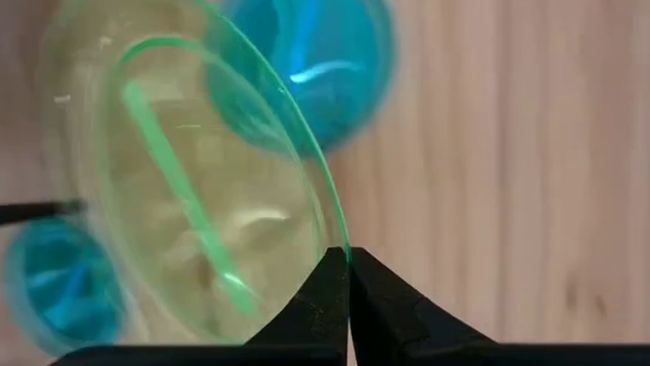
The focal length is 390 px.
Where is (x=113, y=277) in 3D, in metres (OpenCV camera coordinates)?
(-0.220, 0.099, 0.391)

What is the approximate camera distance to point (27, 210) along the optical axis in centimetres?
40.8

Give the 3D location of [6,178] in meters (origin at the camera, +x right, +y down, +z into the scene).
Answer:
(-0.347, -0.005, 0.409)

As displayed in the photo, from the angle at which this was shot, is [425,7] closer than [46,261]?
Yes

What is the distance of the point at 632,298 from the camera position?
0.972ft

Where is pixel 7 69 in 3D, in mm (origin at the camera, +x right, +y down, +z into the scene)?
(-329, -118, 392)

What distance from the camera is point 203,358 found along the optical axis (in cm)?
3.3

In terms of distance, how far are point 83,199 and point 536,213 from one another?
422 millimetres

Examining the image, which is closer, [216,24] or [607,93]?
[607,93]

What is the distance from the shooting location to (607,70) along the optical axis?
0.28 m

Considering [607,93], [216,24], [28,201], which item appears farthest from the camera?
[28,201]

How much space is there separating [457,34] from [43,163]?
41.8 centimetres

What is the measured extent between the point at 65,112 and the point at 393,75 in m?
0.32

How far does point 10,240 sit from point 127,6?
290 millimetres

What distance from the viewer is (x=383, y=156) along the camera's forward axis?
32.3cm

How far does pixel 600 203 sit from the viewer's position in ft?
0.96

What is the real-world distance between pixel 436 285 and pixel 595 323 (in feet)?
0.40

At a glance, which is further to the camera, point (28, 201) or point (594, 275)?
point (28, 201)

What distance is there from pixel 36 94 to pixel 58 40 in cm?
6.1

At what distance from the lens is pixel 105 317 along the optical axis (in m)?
0.40

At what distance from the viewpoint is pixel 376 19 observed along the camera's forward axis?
1.013 ft

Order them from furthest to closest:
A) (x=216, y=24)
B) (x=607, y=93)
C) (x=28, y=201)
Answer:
(x=28, y=201) > (x=216, y=24) > (x=607, y=93)

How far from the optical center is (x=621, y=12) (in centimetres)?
27.8
